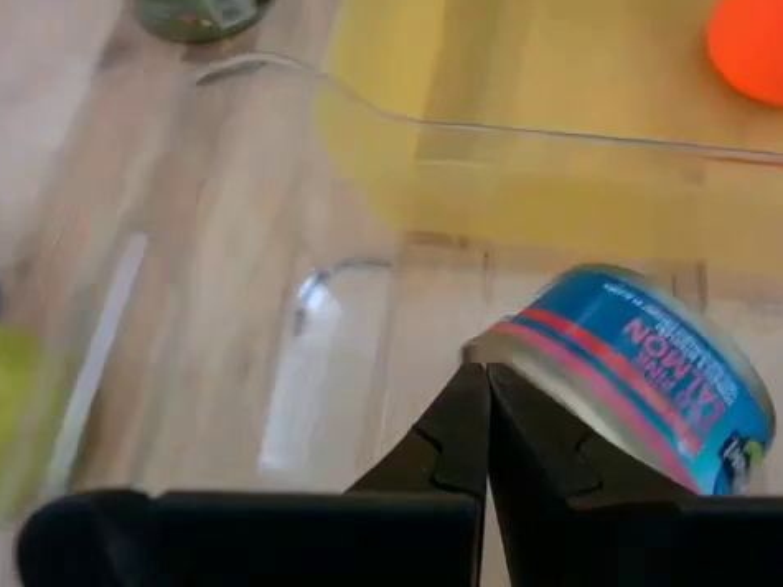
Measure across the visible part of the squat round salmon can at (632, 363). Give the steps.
Physical size ≈ 6.7 cm
Opposite edges: (531, 303), (768, 443)
Apparent size = √((768 − 531)² + (443 − 303)²) = 275 px
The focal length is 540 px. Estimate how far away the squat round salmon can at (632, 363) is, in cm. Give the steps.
Depth = focal length × physical size / apparent size = 540 × 6.7 / 275 = 13.2 cm
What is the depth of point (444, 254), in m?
0.232
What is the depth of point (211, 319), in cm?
22.9
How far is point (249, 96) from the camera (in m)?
0.266
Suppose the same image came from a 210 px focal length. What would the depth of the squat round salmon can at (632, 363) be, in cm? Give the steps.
Depth = focal length × physical size / apparent size = 210 × 6.7 / 275 = 5.1 cm
